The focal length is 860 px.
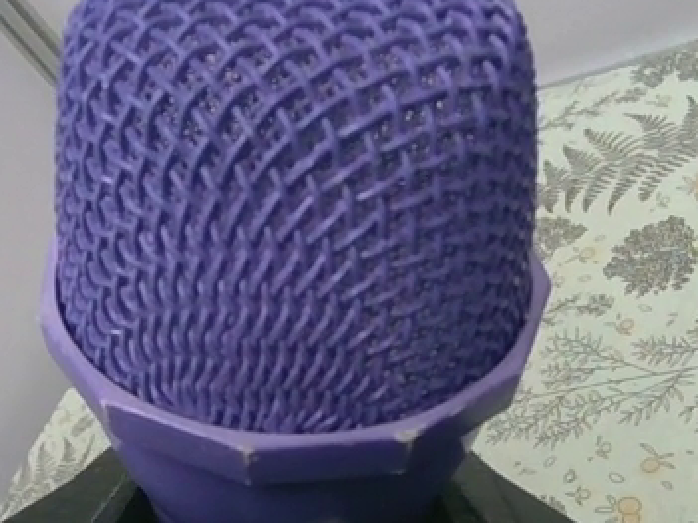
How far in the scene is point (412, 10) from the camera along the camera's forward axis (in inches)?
2.74

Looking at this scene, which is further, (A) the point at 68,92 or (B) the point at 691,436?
(B) the point at 691,436

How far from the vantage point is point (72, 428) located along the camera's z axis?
750 mm

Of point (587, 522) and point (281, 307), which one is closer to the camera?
point (281, 307)

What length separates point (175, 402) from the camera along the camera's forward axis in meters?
0.071

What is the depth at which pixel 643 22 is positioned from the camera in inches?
26.82

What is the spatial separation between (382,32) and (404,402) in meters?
0.030

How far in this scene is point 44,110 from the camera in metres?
0.888

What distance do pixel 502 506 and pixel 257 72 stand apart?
0.056 meters

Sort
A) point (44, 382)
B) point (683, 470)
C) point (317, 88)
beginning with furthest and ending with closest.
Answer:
point (44, 382), point (683, 470), point (317, 88)

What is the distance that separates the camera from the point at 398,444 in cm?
7.2

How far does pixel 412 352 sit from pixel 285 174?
18mm

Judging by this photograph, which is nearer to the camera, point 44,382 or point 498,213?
point 498,213

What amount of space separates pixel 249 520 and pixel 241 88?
40 millimetres

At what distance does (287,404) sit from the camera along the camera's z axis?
0.071 m

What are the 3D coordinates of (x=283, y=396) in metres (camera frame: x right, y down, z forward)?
(-0.006, 0.011, 0.071)

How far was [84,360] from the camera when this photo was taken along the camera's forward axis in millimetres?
74

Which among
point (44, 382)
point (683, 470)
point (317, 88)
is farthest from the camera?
point (44, 382)

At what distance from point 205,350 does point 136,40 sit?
25 mm

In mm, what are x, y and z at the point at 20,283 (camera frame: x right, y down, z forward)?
(-326, 22, 834)

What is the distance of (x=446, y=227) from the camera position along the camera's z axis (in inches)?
2.72

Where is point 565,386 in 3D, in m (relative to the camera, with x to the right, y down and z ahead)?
(0.121, 0.071, 0.491)
